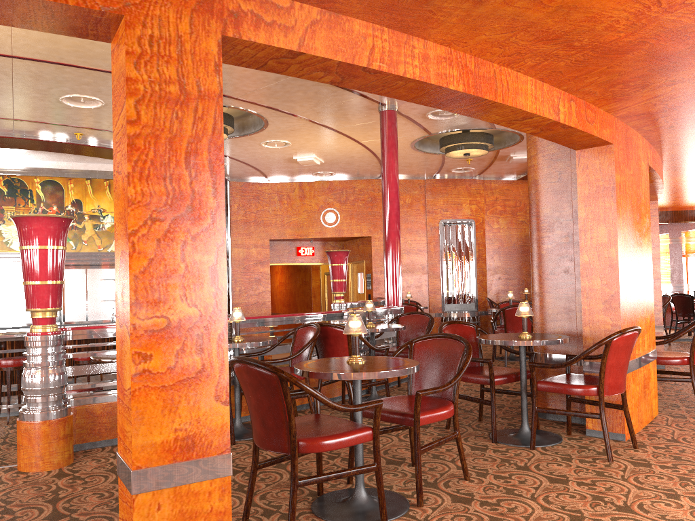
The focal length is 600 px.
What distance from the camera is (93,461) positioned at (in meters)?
3.98

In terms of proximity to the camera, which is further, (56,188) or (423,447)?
(56,188)

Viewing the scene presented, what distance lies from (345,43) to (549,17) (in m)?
0.89

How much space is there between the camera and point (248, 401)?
9.17 feet

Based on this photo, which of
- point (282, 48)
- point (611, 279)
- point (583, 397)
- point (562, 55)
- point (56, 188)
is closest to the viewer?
point (282, 48)

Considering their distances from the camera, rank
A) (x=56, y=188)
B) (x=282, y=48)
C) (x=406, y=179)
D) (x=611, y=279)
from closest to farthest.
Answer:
(x=282, y=48)
(x=611, y=279)
(x=56, y=188)
(x=406, y=179)

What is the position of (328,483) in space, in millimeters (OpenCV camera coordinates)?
(-110, 1218, 3417)

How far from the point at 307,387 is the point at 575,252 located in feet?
9.69

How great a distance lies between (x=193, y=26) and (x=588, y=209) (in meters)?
3.16

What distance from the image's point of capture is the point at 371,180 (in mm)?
11633

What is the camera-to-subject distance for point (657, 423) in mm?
4598

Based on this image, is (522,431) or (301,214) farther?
(301,214)

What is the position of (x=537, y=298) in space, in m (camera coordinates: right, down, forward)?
(1.55, 0.24, 4.91)

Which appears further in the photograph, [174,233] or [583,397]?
[583,397]

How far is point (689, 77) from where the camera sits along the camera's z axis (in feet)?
11.2

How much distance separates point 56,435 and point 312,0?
3098mm

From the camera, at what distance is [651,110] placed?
13.4 feet

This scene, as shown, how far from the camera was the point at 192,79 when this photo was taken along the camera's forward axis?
2.14 m

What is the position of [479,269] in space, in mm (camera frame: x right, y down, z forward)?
(2615, 16, 11920)

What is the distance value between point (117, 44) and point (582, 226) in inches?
132

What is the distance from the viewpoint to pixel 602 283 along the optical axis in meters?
4.23

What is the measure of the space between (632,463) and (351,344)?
2.22 m

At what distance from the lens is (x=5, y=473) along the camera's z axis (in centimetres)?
376
